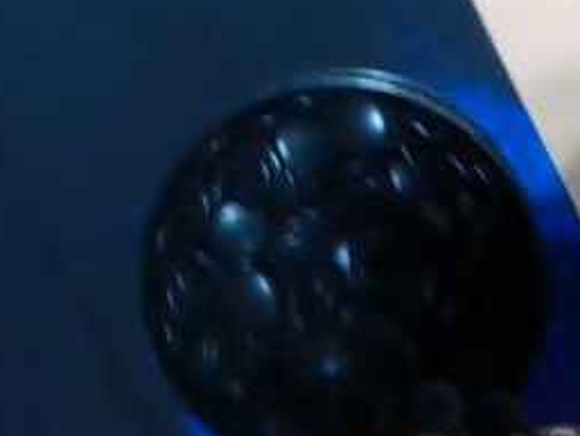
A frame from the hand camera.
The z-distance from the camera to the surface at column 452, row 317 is 0.327 m.
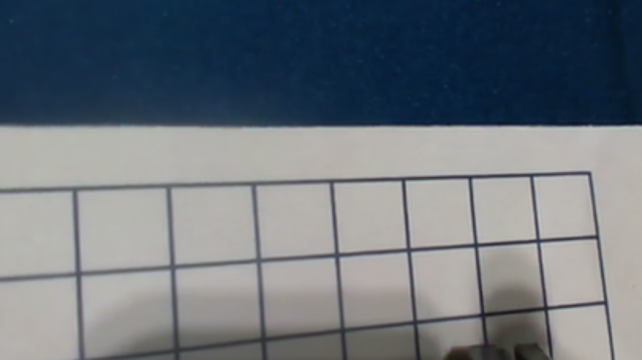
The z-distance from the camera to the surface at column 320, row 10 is 0.227 m.
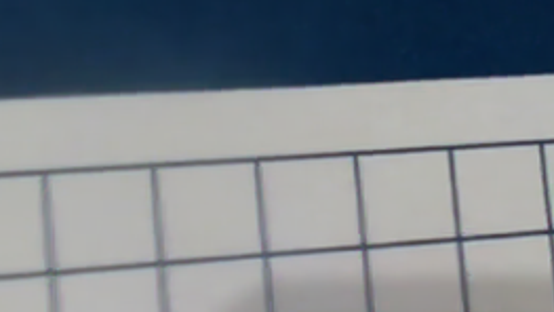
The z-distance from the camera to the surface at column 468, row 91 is 0.234 m.
